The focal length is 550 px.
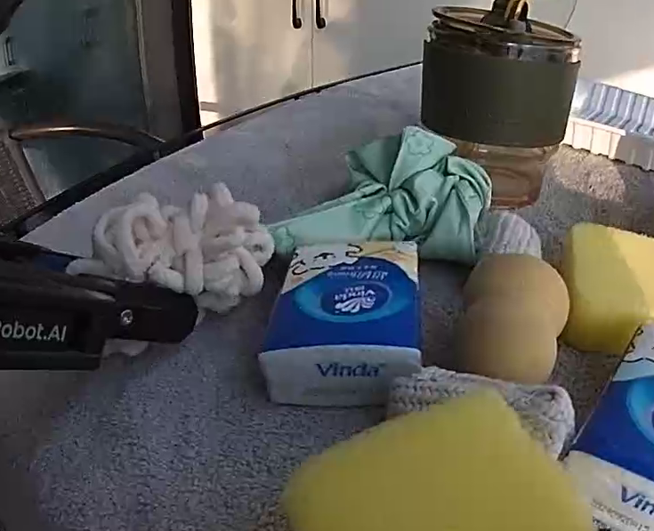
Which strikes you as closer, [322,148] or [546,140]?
[546,140]

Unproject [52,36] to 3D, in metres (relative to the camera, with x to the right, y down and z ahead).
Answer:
(-0.979, -0.841, 1.623)

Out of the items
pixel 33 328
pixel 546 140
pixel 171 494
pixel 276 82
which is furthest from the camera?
pixel 276 82

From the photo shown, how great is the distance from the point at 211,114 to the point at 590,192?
3.899 feet

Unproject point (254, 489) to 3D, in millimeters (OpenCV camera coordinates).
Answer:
(-24, 66, 156)

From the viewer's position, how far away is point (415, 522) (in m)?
0.093

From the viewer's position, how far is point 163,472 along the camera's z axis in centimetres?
16.5

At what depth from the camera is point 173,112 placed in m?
1.376

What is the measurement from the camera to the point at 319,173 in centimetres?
36.7

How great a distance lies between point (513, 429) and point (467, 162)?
0.182 metres

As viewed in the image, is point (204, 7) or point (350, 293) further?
point (204, 7)

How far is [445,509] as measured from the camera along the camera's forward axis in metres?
0.094

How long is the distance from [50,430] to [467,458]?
0.162 metres

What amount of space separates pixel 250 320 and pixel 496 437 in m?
0.142

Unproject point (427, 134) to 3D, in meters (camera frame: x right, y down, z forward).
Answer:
(0.047, -0.066, 0.265)

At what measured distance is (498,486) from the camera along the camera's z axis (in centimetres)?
9.6

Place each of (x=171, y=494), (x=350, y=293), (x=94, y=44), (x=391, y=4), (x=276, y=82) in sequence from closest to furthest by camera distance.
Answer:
1. (x=171, y=494)
2. (x=350, y=293)
3. (x=391, y=4)
4. (x=276, y=82)
5. (x=94, y=44)

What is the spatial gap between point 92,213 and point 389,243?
0.234 meters

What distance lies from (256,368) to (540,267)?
0.111 meters

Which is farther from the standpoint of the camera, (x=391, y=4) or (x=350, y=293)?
(x=391, y=4)

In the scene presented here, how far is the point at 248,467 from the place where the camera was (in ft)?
0.537

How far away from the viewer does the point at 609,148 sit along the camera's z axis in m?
0.387

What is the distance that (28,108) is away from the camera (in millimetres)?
1921
